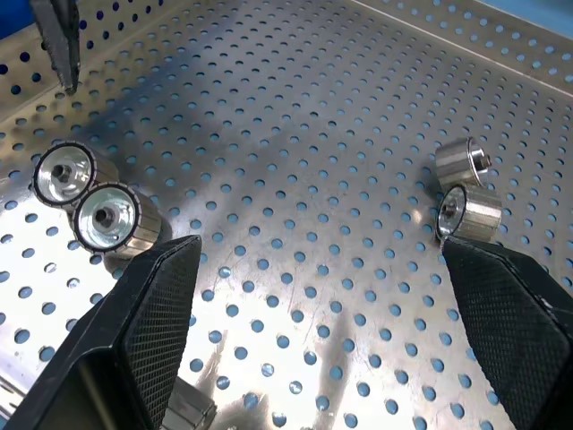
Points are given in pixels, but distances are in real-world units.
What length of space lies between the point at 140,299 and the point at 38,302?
5.61 inches

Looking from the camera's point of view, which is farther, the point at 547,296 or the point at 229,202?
the point at 229,202

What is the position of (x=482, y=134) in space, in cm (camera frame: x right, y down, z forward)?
(15.7, -6.4, 27.7)

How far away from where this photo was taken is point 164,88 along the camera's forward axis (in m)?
0.25

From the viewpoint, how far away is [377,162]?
24.6 centimetres

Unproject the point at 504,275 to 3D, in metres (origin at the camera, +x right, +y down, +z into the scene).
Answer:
(0.047, 0.012, 0.074)

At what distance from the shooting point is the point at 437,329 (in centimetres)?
19.4

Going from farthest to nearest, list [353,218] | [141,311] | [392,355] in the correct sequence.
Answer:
[353,218] > [392,355] > [141,311]

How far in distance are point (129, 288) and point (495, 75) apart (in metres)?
0.36

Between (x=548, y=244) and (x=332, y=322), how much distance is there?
0.16 meters

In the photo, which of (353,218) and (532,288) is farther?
(353,218)

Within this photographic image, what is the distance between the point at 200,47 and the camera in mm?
280

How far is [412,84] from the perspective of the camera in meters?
0.29

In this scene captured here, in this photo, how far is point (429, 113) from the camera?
0.28 meters

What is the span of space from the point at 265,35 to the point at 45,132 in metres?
0.19

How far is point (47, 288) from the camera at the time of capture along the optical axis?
0.17m

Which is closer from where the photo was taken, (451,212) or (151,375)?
(151,375)

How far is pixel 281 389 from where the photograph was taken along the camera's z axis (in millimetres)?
168

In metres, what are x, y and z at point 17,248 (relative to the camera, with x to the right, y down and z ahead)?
(-0.138, 0.017, 0.183)

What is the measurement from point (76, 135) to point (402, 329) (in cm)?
22.9

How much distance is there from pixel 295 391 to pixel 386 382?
0.05 m

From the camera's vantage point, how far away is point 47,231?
19.1cm

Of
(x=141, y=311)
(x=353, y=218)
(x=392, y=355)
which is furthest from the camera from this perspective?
(x=353, y=218)
